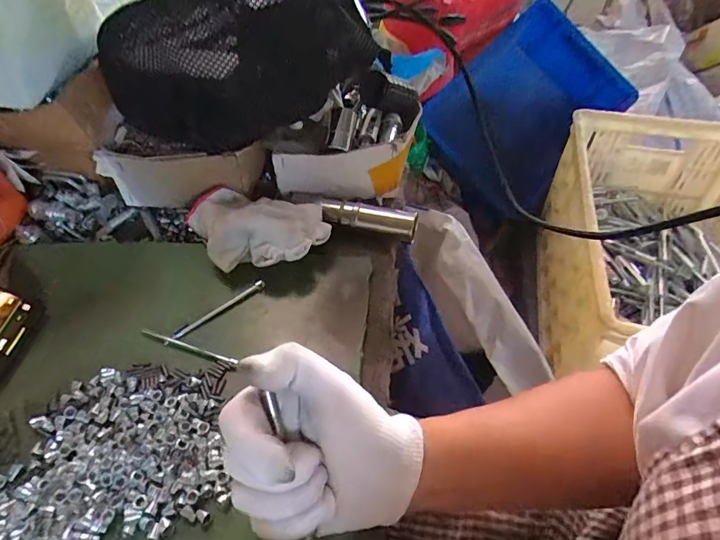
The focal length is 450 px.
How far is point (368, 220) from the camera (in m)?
0.407
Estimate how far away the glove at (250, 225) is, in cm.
39.8
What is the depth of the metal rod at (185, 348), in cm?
34.7
